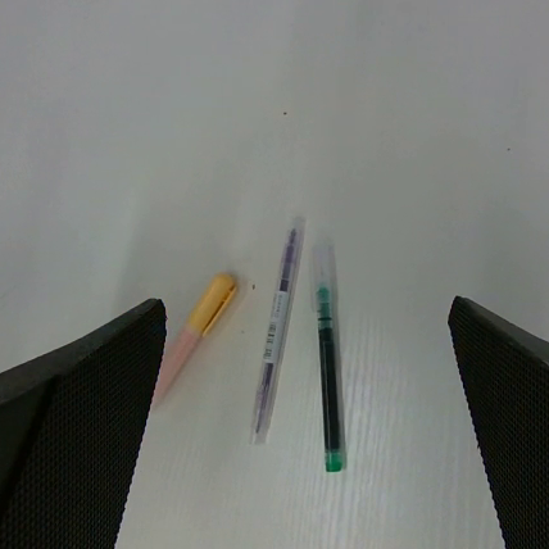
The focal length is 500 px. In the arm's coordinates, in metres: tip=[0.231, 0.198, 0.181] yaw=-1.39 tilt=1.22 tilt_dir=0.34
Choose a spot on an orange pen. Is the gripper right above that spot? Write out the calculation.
Orange pen: at (221, 291)
Spot straight below the gripper: (423, 360)
Offset right in the picture ≈ -0.135 m
Offset up in the picture ≈ 0.052 m
Picture right, in the arm's axes = (cos(yaw), sin(yaw)) = (cos(-1.39), sin(-1.39)) = (0.180, -0.984)
Picture up, in the arm's axes = (-sin(yaw), cos(yaw)) = (0.984, 0.180)
Move = offset right · picture right + offset up · picture up = -0.135 · (0.180, -0.984) + 0.052 · (0.984, 0.180) = (0.027, 0.142) m
Target = tip + move = (0.231, 0.198) + (0.027, 0.142) = (0.258, 0.340) m
Distance to move = √(0.027² + 0.142²) = 0.145 m
Lined up (within 0.02 m)? 0.145 ≥ 0.02, so no
